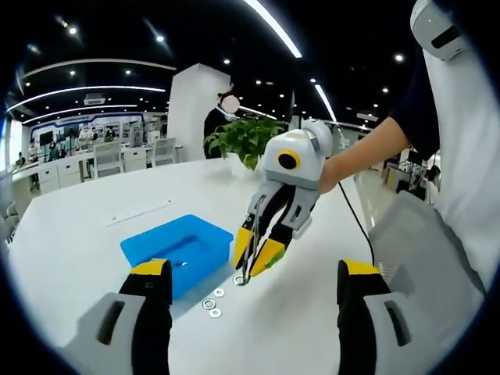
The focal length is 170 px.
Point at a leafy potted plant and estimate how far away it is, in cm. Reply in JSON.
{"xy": [242, 140], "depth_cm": 75.0}
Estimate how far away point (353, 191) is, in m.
0.804
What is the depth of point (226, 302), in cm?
18.7
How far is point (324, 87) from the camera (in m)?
3.594
